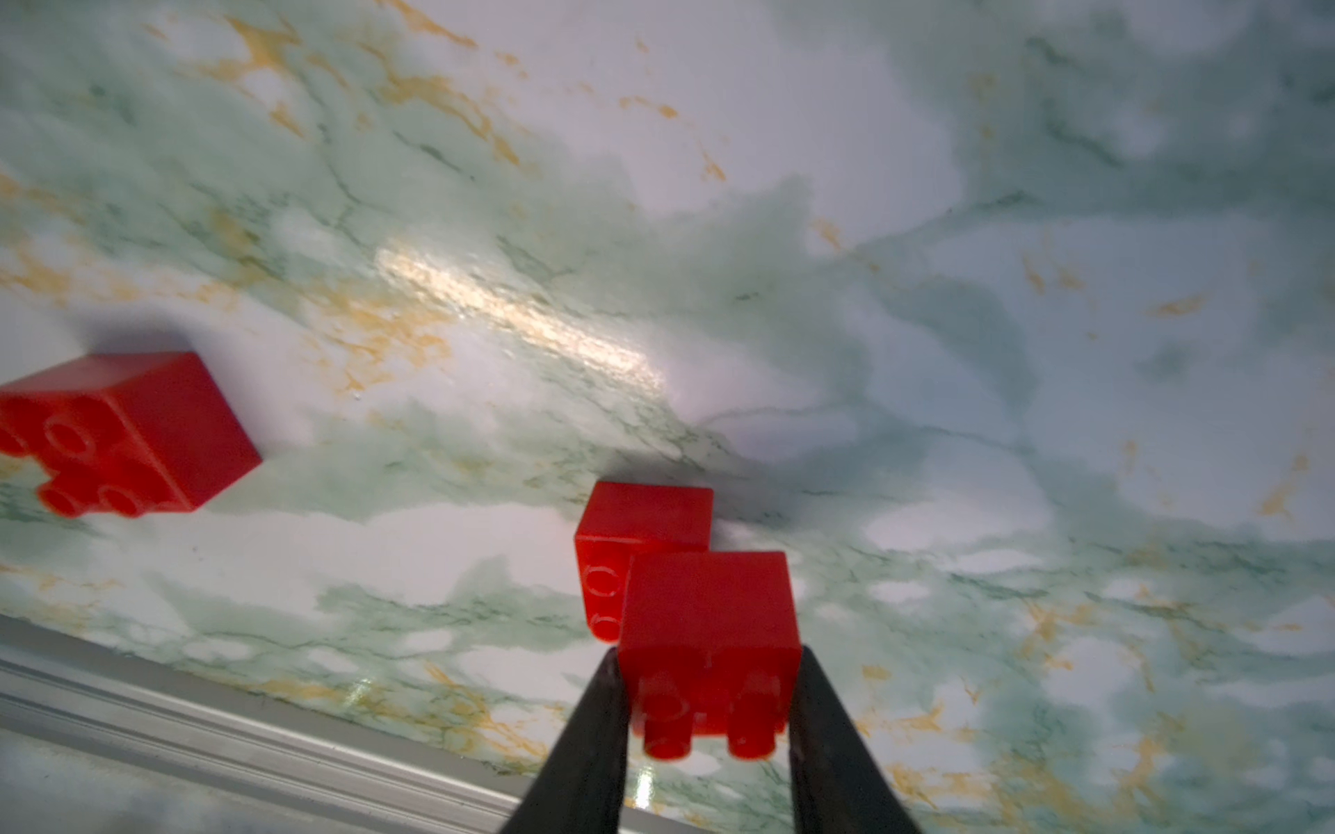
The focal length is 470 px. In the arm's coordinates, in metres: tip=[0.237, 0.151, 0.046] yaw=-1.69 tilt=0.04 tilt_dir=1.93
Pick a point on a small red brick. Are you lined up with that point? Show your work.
Small red brick: pixel (710, 627)
Where the gripper would land: (696, 674)
Error right in the picture ≈ 0.003 m
Error up in the picture ≈ 0.017 m
Picture right, in the arm's axes = (cos(yaw), sin(yaw)) = (cos(-1.69), sin(-1.69)) = (-0.119, -0.993)
Picture up, in the arm's axes = (-sin(yaw), cos(yaw)) = (0.993, -0.119)
Move = error right × picture right + error up × picture up = 0.003 × (-0.119, -0.993) + 0.017 × (0.993, -0.119) = (0.017, -0.005) m
Goal = tip + move = (0.237, 0.151) + (0.017, -0.005) = (0.254, 0.146) m
Distance to move = √(0.017² + (-0.005)²) = 0.018 m
Lined up (within 0.02 m)? 0.018 < 0.02, so yes
